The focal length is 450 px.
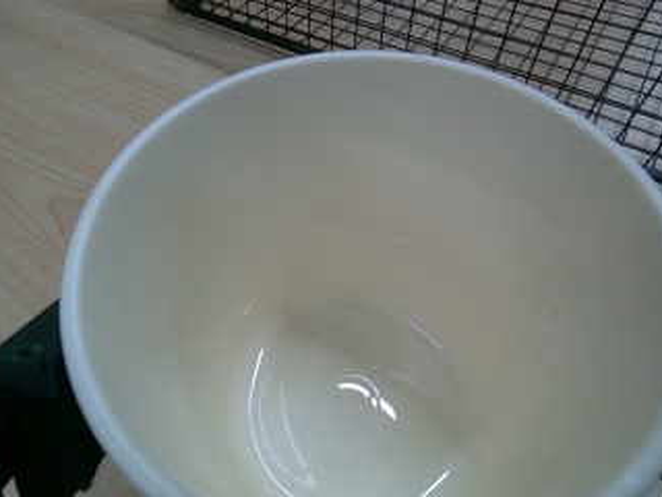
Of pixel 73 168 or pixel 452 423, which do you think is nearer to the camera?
pixel 452 423

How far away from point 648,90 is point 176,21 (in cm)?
25.3

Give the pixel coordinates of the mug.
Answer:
(387, 280)

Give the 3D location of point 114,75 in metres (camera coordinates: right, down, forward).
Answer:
(-0.115, -0.092, 0.234)

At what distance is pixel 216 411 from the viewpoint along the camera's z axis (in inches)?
4.05

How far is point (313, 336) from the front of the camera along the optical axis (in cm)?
13.1

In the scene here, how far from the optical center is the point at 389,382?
4.75 inches

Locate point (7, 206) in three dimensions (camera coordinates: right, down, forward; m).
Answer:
(-0.136, -0.018, 0.184)

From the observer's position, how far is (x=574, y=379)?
0.265ft

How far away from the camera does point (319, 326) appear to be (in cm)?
13.3

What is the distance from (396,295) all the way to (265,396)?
46mm

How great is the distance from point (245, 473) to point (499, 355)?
0.06 metres

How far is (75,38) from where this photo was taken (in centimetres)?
25.6

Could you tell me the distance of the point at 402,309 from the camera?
13.2 cm

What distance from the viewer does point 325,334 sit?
0.13 metres

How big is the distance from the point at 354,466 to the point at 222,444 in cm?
3.1

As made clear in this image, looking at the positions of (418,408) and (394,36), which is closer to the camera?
(418,408)

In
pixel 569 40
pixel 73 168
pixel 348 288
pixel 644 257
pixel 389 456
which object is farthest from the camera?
pixel 569 40
